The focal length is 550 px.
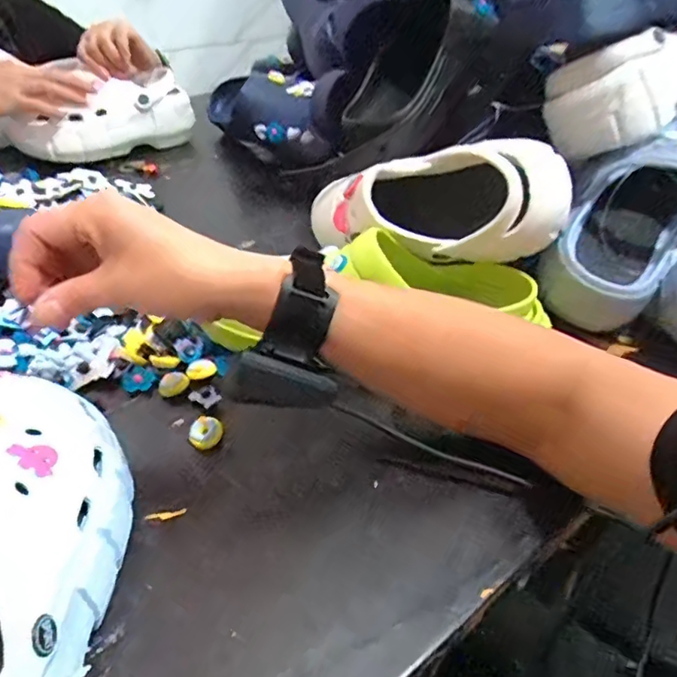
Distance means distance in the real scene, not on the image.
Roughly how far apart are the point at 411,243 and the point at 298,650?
0.311 meters

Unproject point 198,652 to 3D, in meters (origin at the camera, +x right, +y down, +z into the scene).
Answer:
(-0.075, 0.169, 0.295)

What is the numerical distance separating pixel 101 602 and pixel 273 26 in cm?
152.5

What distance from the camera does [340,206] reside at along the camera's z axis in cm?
52.6

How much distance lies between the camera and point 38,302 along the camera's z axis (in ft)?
1.032

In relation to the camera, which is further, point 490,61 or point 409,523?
point 490,61

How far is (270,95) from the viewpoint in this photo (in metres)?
0.769

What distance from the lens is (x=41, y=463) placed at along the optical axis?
0.279m

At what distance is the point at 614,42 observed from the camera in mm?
504

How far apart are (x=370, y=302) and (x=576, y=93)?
1.040 ft

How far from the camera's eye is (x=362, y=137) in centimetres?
57.0

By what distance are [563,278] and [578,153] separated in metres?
0.210

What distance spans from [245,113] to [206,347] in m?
0.480

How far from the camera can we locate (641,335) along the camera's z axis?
524mm

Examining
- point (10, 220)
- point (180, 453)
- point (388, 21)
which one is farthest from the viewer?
point (388, 21)

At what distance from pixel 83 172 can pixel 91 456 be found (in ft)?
1.830

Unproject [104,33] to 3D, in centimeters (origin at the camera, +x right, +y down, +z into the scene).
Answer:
(-31.9, -41.5, 74.7)

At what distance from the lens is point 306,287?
0.329 metres

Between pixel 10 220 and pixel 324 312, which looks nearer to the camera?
pixel 324 312

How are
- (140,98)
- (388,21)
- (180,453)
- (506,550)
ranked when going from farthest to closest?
(140,98), (388,21), (180,453), (506,550)

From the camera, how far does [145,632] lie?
0.300 meters

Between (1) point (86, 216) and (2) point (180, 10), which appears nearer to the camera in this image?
(1) point (86, 216)

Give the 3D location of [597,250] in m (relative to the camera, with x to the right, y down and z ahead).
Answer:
(0.221, -0.076, 0.469)
